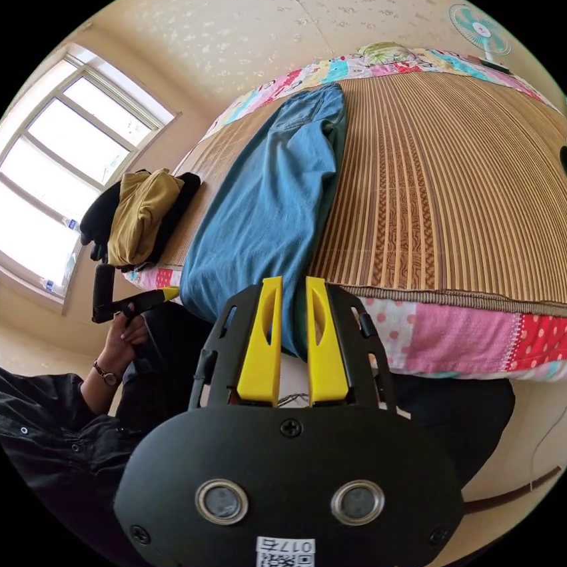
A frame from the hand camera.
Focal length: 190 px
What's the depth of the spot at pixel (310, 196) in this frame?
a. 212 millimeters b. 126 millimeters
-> a
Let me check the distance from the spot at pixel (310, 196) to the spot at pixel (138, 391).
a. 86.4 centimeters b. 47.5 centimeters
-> b
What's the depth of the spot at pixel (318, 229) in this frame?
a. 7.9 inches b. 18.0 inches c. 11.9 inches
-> a
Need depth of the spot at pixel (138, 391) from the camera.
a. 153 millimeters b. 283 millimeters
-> b
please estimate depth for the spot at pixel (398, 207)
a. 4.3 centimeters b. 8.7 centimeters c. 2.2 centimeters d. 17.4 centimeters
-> d
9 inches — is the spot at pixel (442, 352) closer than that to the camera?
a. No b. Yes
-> b
